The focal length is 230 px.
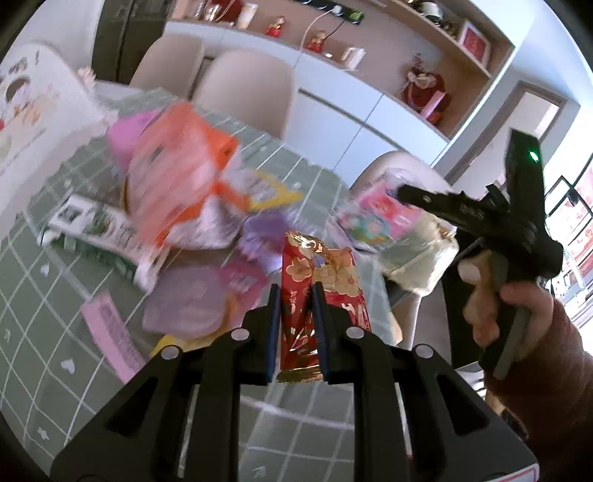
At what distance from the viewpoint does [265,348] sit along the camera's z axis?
0.232ft

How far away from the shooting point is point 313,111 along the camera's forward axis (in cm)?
97.4

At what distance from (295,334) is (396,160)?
1.621 ft

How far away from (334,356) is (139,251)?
0.620 feet

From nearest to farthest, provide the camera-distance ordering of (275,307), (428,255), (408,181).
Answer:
(275,307) < (408,181) < (428,255)

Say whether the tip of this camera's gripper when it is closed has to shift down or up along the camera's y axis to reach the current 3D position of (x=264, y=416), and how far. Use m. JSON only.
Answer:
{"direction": "down", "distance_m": 0.126}

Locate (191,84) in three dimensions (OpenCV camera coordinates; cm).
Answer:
(-43.7, -64.5, 73.7)

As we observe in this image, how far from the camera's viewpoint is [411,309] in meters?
0.659

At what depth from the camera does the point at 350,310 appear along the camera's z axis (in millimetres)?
126

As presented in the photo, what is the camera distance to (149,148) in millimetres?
119

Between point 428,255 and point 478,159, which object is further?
point 478,159

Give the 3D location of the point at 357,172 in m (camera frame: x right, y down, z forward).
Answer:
(0.334, -0.339, 1.150)

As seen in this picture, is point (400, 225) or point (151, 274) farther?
point (400, 225)

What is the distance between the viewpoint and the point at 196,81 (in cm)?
74.8

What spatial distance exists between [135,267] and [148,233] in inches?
2.43

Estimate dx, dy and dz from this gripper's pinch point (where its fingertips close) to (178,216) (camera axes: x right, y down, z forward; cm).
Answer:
(-7.8, -4.8, 0.9)

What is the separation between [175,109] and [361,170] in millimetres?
1130

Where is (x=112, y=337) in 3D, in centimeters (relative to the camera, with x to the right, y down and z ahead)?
(-16.1, 8.9, 13.7)

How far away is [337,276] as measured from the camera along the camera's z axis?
0.137 m

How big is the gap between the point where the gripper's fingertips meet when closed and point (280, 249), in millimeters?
103

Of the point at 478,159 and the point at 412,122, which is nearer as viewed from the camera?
the point at 412,122

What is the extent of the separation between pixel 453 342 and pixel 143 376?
213.1 cm

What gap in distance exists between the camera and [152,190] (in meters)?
0.126

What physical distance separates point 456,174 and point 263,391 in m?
3.060

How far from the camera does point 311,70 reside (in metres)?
0.833

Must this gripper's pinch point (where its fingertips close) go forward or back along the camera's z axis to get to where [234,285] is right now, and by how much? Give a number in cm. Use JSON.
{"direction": "forward", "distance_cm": 8.6}

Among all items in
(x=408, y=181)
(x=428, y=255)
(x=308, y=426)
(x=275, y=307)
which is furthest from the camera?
(x=428, y=255)
